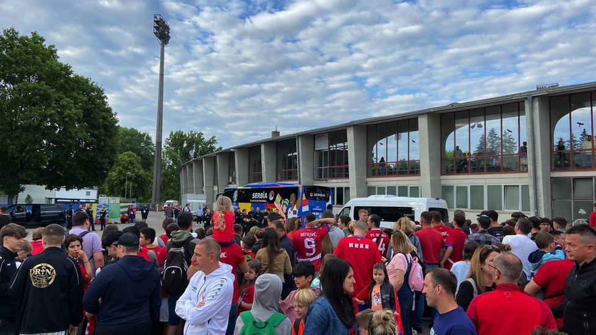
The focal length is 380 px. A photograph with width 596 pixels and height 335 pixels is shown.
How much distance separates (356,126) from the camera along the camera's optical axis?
2798 centimetres

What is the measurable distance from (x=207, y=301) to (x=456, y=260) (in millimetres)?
5589

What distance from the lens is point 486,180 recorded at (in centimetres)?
2203

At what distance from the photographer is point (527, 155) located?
1978 cm

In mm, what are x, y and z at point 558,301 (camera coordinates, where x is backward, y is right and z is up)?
(-3947, 2722, -1397)

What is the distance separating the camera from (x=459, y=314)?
110 inches

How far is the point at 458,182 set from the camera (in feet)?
76.2

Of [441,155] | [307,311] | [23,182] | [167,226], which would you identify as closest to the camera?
[307,311]

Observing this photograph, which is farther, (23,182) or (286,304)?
(23,182)

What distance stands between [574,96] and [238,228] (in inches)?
765

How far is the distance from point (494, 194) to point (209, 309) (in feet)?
71.3

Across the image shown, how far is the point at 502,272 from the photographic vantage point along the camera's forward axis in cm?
305

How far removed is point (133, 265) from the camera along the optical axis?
391cm

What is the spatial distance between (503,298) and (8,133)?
1289 inches

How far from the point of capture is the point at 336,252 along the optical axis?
552 cm

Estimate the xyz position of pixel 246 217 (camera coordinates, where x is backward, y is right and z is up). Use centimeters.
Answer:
(-2461, -336, -326)

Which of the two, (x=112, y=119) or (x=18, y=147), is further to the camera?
(x=112, y=119)

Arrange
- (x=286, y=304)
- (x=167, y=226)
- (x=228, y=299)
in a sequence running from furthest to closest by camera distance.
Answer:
1. (x=167, y=226)
2. (x=286, y=304)
3. (x=228, y=299)

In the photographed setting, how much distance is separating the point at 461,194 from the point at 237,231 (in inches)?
749

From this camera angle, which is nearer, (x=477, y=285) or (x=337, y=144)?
(x=477, y=285)

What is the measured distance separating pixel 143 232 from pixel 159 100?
47538 millimetres

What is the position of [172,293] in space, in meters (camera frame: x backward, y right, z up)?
(-4.67, -1.55, -1.56)

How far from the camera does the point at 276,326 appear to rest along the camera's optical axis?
3254 millimetres
